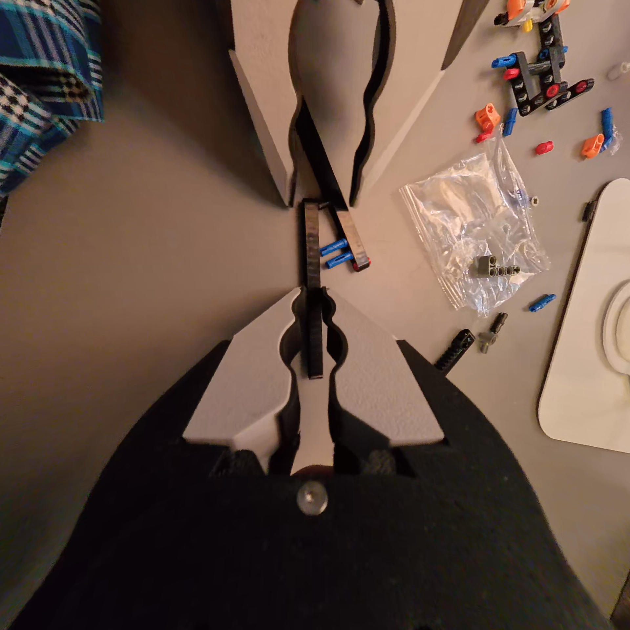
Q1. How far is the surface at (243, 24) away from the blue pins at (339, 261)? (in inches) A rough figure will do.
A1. 4 inches.

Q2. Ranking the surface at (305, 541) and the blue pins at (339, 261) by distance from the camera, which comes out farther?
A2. The blue pins at (339, 261).

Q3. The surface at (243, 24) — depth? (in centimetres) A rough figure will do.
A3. 9 centimetres.

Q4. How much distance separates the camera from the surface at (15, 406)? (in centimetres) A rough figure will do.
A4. 12 centimetres.

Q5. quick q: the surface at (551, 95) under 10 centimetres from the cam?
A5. No.

